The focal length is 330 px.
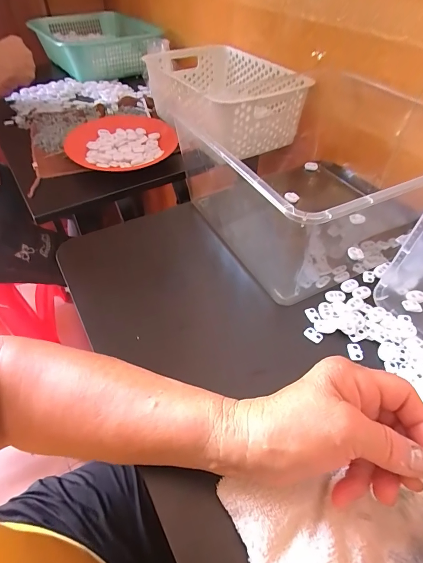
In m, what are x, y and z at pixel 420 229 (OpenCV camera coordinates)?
(0.200, -0.049, 0.320)

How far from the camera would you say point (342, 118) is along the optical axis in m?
0.550

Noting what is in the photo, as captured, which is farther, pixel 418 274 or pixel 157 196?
pixel 157 196

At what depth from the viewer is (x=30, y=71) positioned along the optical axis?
63.7cm

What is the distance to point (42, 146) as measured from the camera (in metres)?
0.615

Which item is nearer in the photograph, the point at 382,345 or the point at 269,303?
the point at 382,345

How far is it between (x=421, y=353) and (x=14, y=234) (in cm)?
78.8

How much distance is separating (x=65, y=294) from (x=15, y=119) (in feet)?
2.492

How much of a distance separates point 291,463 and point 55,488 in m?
0.348

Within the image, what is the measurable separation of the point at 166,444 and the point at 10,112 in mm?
823

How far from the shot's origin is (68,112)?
0.733 meters

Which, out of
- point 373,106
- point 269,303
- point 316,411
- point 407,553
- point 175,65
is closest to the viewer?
point 316,411

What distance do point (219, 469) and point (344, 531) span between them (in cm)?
9.4

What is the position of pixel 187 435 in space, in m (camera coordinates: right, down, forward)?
(-0.015, 0.100, 0.218)

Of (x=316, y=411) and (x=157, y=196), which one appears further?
(x=157, y=196)

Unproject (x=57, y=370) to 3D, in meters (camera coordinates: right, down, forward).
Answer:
(-0.123, 0.071, 0.268)

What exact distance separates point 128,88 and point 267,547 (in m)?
0.953

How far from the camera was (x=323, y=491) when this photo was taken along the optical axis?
24.5 centimetres

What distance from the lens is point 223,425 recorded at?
21.4 cm

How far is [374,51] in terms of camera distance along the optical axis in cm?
46.2

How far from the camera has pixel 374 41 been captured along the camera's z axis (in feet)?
1.503

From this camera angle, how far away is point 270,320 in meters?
0.393

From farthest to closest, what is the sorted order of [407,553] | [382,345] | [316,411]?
[382,345]
[407,553]
[316,411]
